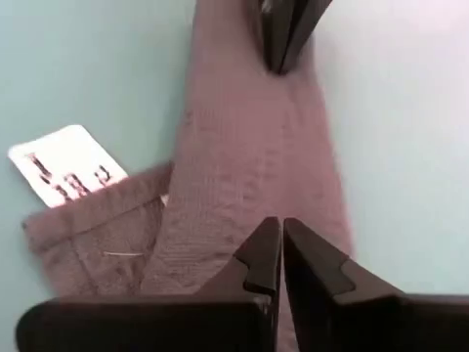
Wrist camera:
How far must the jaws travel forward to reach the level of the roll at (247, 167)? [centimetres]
6.4
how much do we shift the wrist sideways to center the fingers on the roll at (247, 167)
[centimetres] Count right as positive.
-1.2
